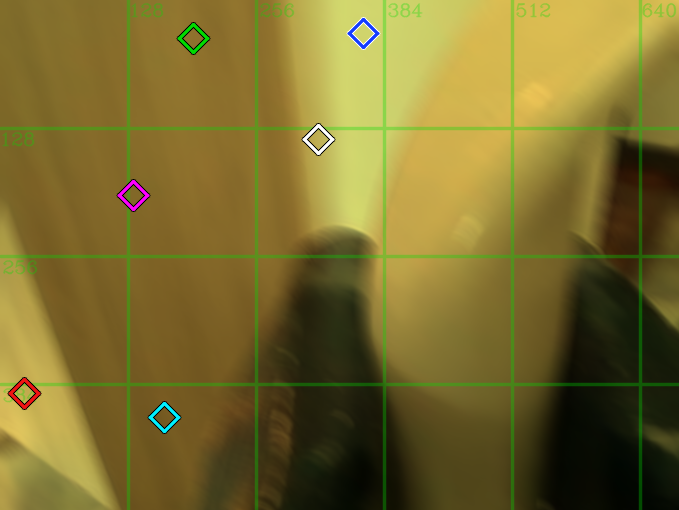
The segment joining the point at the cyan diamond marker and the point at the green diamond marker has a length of 51.1 cm.
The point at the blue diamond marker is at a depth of 82.4 cm.
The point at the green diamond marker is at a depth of 78.1 cm.
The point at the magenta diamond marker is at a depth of 77.0 cm.
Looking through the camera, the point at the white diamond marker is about 94.7 cm away.
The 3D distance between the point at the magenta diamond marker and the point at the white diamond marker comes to 29.8 cm.
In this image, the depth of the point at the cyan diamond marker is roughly 89.6 cm.
